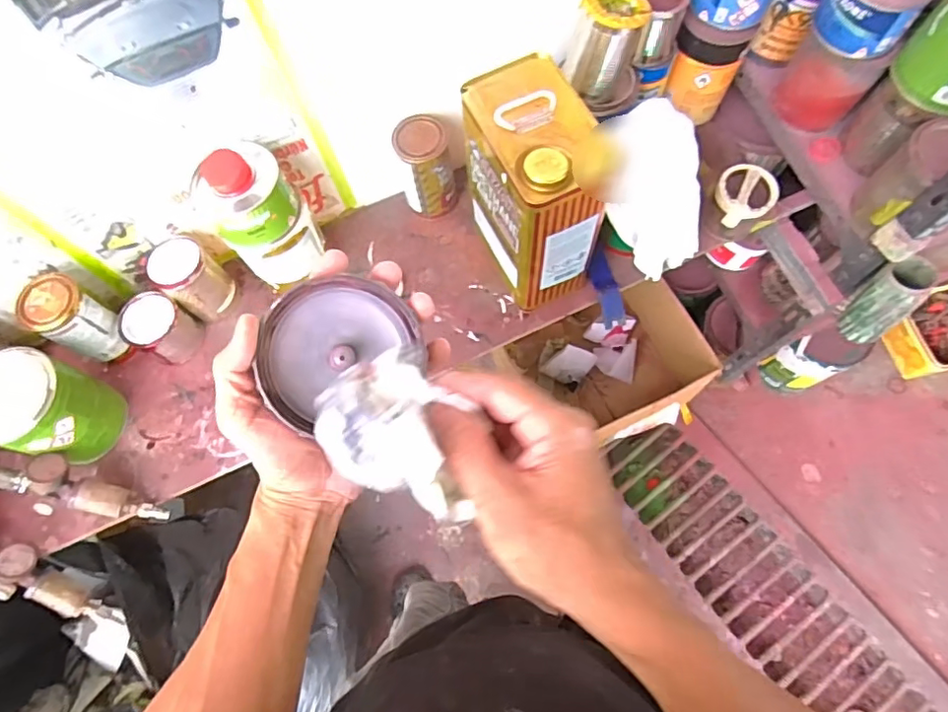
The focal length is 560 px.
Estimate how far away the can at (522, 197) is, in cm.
66.2
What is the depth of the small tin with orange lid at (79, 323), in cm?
70.7
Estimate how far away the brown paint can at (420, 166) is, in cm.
75.6
